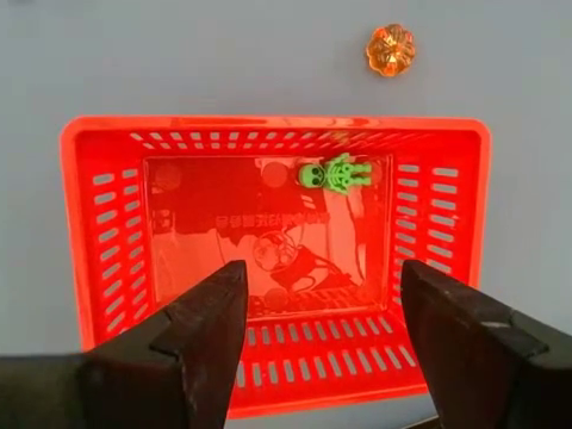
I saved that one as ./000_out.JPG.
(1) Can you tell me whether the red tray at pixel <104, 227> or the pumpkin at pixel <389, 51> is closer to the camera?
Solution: the red tray
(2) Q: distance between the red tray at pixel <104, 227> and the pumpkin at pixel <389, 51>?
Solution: 150 mm
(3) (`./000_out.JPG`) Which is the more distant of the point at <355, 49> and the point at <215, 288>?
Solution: the point at <355, 49>
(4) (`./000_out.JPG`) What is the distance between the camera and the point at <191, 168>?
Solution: 182 mm
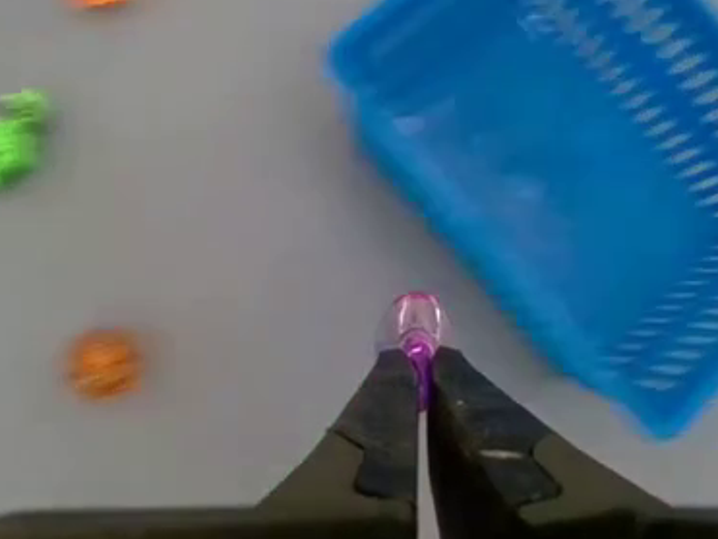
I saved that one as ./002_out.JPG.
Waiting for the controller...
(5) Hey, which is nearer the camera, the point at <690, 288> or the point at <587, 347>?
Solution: the point at <587, 347>
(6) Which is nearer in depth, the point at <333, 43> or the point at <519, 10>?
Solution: the point at <333, 43>
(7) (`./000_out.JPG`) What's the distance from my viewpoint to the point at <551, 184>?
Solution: 224 mm
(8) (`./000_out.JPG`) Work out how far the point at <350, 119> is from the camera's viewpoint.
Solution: 135 mm
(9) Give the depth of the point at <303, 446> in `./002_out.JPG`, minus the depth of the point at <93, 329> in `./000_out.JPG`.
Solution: 90 mm
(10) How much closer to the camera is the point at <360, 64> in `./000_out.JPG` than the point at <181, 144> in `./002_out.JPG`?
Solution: 41 mm
